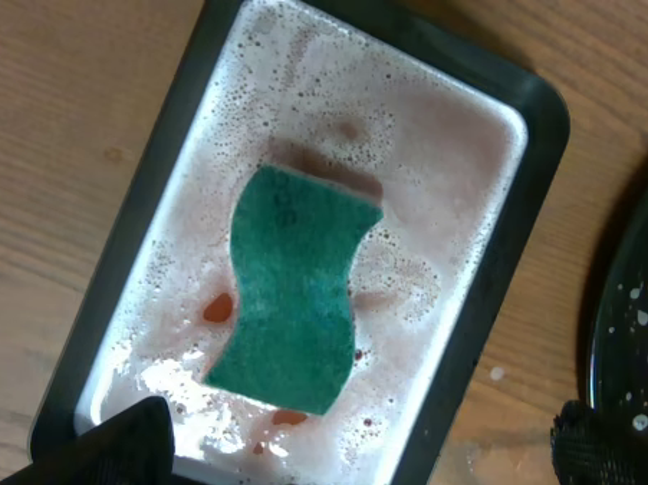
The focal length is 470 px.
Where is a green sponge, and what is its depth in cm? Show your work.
Position in the image: (292, 287)
Opposite edges: (270, 404), (314, 180)
Size in pixels = √((314 - 270)² + (404 - 180)²) = 228 px
True size ≈ 11.9 cm
Distance from the camera = focal length · true size / size in pixels = 470 · 11.9 / 228 = 24.5 cm
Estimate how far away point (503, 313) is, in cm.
28.6
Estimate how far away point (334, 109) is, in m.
0.255
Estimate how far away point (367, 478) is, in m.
0.273
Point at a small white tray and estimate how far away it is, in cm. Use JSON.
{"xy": [542, 129], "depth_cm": 27.7}
